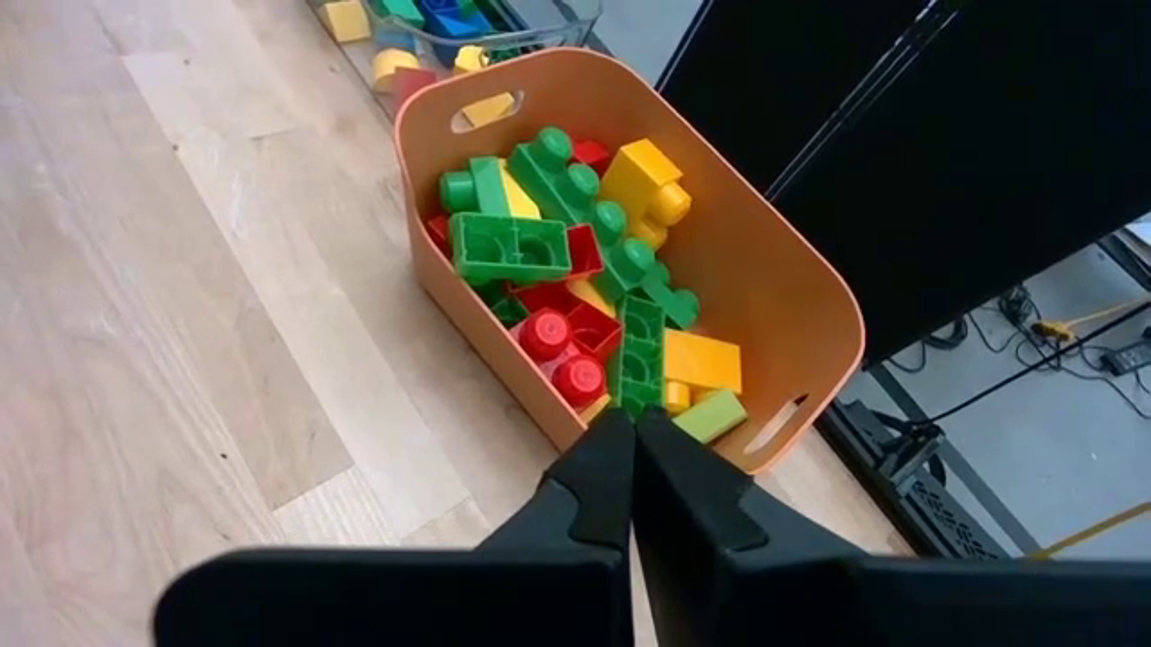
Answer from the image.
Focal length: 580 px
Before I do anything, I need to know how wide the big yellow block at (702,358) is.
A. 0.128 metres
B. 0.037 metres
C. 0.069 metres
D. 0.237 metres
B
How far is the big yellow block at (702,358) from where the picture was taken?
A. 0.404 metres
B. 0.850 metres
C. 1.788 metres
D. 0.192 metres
A
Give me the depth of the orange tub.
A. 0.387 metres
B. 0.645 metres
A
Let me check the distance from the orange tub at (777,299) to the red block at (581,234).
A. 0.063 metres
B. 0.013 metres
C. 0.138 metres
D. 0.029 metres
C
